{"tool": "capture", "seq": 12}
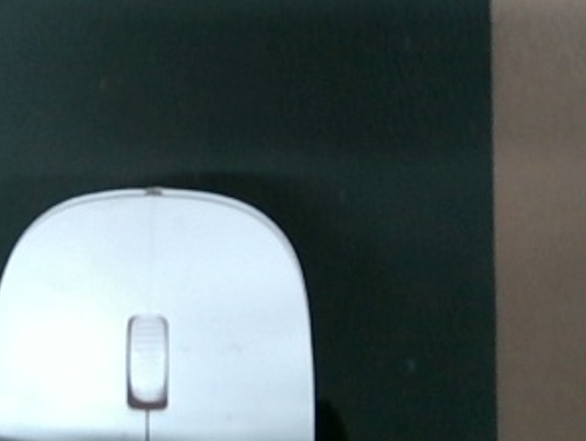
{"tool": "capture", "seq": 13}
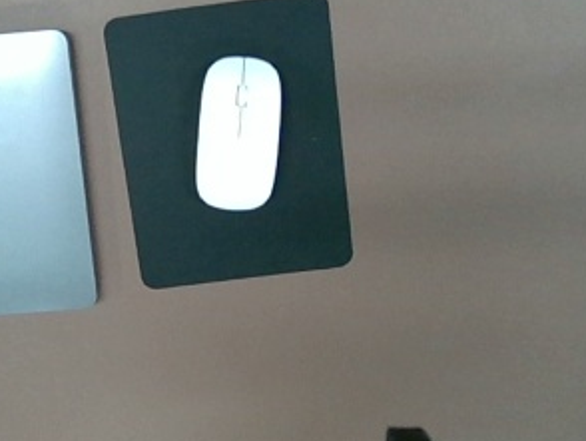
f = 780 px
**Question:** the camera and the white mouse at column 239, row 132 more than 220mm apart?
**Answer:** yep

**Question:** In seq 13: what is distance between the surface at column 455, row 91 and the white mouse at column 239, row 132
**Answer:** roughly 165mm

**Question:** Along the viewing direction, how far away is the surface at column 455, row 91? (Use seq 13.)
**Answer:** roughly 584mm

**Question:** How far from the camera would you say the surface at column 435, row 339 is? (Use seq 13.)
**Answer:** roughly 635mm

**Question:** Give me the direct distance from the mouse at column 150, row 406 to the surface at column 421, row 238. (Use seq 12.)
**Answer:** roughly 77mm

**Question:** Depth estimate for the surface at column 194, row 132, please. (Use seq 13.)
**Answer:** roughly 572mm

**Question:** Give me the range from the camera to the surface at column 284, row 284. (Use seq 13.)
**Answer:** roughly 610mm

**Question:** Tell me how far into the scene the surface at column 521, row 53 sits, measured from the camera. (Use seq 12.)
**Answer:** roughly 171mm

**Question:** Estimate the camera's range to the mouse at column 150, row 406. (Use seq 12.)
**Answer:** roughly 130mm

